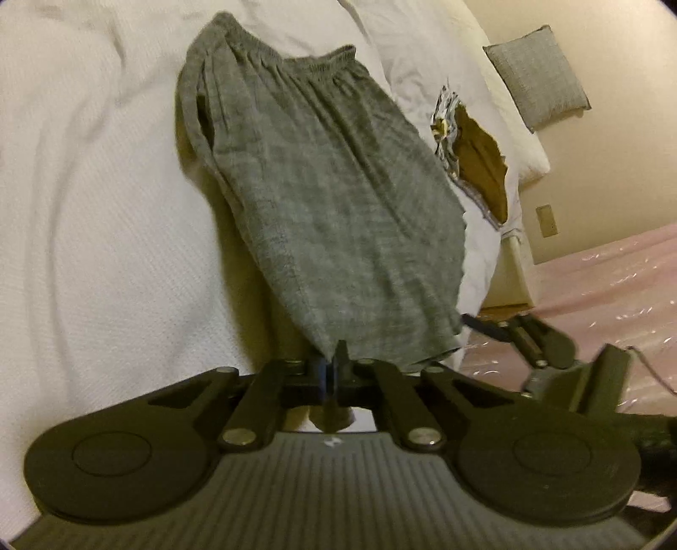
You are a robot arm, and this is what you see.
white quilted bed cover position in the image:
(x=85, y=233)
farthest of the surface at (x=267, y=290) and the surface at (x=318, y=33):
surface at (x=318, y=33)
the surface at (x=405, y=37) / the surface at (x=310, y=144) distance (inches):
20.0
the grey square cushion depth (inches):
37.4
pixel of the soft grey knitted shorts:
(x=322, y=186)
